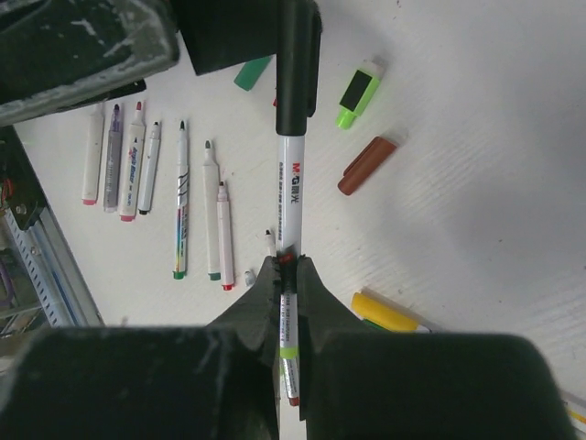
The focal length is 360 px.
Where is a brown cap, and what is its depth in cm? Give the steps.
Location: (379, 148)
Endpoints: (340, 190), (388, 141)
Apparent size = sqrt((388 - 340)^2 + (190 - 141)^2) = 69 px
Real size: about 4.1 cm
Depth = focal length * real size / apparent size = 360 * 4.1 / 69 = 21.4 cm
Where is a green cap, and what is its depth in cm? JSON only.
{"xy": [344, 121], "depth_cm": 21.7}
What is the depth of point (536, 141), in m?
0.18
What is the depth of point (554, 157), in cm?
17.3
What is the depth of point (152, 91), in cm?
31.2
